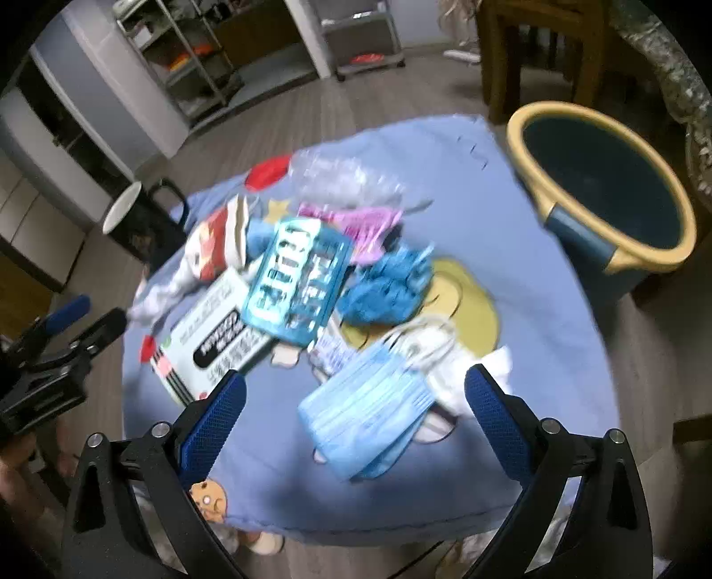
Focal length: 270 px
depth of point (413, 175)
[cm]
25.7 centimetres
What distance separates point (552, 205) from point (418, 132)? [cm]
18.7 centimetres
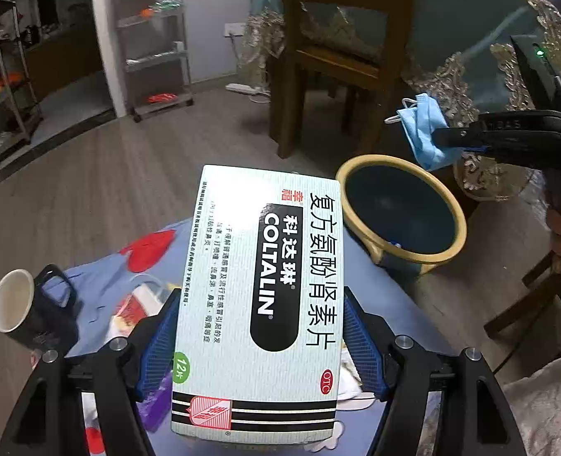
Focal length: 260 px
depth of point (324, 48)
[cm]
58.5 centimetres
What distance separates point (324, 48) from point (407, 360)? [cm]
76.0 centimetres
